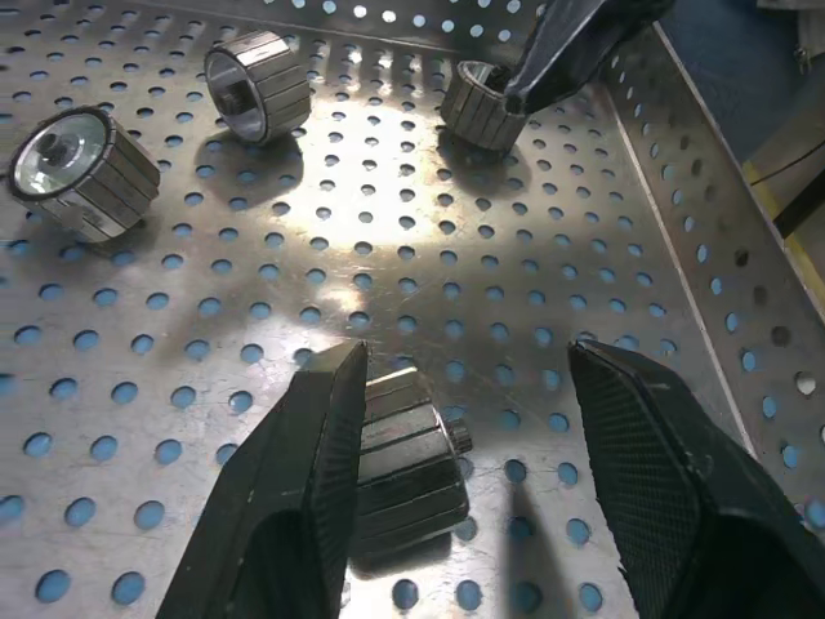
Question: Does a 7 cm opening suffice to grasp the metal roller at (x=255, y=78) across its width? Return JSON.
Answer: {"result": true}

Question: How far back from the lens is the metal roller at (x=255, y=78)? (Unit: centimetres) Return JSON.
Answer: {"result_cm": 16.9}

